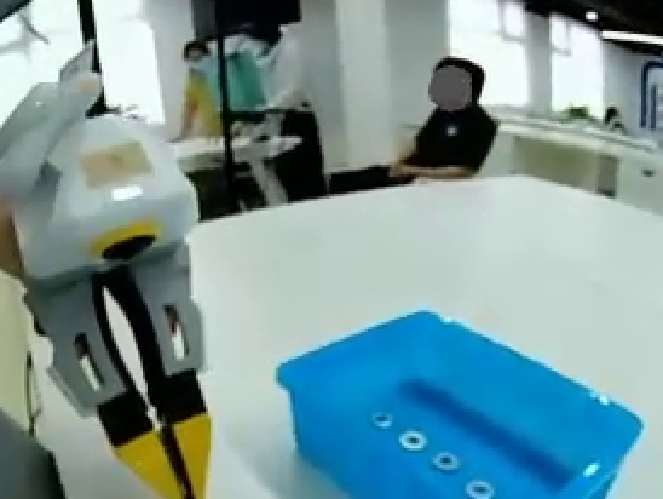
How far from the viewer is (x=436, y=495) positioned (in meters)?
0.184

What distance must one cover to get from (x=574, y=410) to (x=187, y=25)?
4355 millimetres

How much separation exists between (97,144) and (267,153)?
212.0 cm

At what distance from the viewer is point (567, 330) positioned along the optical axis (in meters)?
0.428

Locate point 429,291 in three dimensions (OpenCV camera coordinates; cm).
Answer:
(9.8, 4.0, 51.0)

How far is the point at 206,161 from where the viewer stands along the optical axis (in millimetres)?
2163

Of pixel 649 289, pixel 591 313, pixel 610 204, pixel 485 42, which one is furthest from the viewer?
pixel 485 42

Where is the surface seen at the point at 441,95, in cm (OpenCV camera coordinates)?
(46.6, -68.6, 211.9)

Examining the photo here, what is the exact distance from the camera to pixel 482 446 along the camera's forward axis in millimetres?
274

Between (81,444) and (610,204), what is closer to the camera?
(81,444)

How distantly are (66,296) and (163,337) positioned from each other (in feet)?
0.165

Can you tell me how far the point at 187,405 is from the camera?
0.747 feet

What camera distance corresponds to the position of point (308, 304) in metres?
0.490

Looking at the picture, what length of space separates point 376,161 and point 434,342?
379.7 cm

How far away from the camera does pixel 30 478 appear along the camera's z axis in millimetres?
256

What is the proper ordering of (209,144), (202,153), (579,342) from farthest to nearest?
(209,144) → (202,153) → (579,342)

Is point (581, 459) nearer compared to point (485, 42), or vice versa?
point (581, 459)

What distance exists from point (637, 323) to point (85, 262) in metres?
0.482

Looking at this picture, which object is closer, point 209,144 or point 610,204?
point 610,204

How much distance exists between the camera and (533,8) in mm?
5114

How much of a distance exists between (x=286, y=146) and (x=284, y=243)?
168.8 cm

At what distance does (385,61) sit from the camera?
12.061 feet

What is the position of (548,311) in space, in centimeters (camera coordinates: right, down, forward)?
(21.0, 4.9, 46.7)
